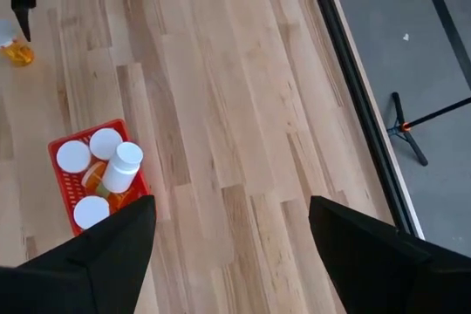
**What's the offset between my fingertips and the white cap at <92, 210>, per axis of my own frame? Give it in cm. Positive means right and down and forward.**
[-16.7, 14.3, 23.1]

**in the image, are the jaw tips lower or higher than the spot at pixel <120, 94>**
lower

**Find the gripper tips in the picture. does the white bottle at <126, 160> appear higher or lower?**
higher

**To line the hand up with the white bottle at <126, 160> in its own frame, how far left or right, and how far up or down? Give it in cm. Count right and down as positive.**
[-11.8, 7.6]

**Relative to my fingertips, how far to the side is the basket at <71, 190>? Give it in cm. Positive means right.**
-20.7

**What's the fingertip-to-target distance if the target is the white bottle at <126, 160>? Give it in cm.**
28.4

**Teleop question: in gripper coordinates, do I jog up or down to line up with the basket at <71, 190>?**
down

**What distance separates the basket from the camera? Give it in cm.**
40.3

